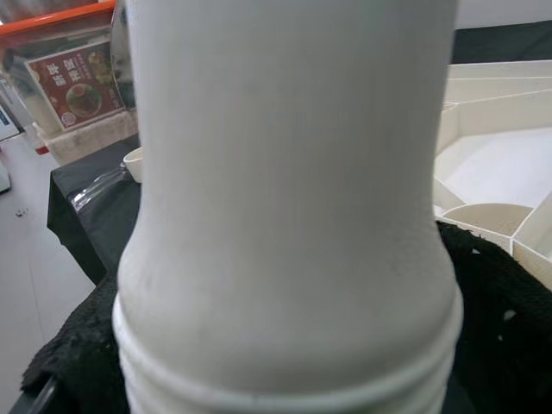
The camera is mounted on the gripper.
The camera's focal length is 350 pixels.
the spot at (429,210) camera range - 7 centimetres
direct distance the spot at (194,38)–the spot at (523,298) - 7 centimetres
3D dist the spot at (429,210) to the spot at (260,286) - 4 centimetres
the spot at (359,316) ↔ the spot at (342,119) distance - 3 centimetres
the spot at (359,316) depth (from camera) - 6 centimetres
camera range to the spot at (523,298) - 6 centimetres
